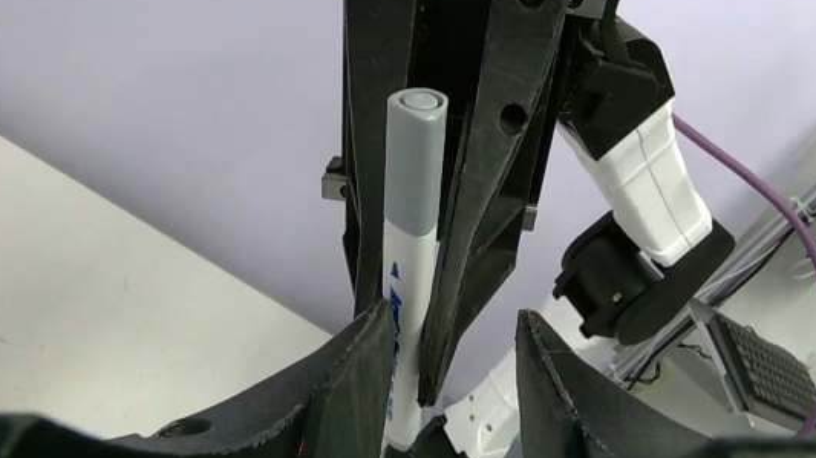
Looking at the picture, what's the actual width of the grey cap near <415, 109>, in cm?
1.2 cm.
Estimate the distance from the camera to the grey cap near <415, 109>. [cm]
11.8 cm.
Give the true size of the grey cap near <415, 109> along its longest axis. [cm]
3.2 cm.
